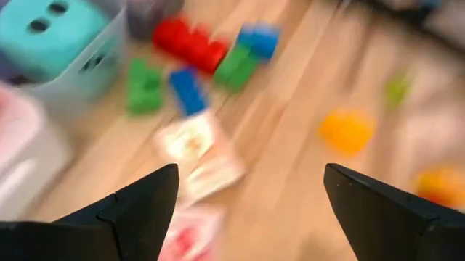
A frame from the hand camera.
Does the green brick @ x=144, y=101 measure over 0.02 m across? Yes
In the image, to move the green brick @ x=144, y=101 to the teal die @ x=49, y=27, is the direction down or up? Up
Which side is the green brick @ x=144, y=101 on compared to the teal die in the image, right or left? Right
